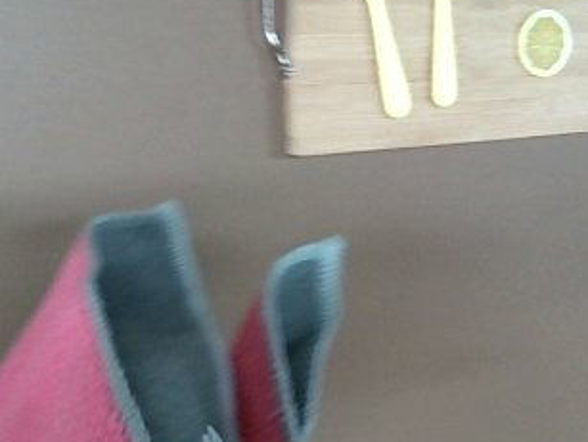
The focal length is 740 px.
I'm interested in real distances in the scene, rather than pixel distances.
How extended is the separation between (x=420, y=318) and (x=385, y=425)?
10.0 cm

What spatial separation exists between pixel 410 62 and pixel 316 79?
0.085 m

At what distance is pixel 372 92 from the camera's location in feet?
1.948

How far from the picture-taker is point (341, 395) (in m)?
0.632

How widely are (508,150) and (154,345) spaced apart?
49.8 cm

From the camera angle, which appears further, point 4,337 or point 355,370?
point 355,370

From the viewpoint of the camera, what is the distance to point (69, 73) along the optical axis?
49.5 centimetres

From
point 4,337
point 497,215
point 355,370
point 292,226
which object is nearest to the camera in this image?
point 4,337

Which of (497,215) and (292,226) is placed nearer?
(292,226)

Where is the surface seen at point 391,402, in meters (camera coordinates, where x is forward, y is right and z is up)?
(0.658, 0.086, -0.161)

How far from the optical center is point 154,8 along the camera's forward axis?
20.19 inches

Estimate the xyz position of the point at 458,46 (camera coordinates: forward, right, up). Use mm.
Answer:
(621, 136, 144)

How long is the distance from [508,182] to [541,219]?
0.055m

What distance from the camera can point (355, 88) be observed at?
1.924 feet

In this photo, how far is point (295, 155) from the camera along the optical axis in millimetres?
579

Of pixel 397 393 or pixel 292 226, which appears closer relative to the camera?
pixel 292 226

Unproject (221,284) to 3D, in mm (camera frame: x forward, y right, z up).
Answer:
(568, -56, -49)

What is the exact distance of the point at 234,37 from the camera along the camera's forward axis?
1.777 feet

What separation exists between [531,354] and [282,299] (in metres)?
0.550

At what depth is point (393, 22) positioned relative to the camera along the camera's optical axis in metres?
0.591

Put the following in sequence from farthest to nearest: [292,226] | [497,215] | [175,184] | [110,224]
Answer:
[497,215] > [292,226] > [175,184] > [110,224]

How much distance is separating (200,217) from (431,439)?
31.2 cm

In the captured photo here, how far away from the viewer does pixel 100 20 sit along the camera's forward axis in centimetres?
49.8
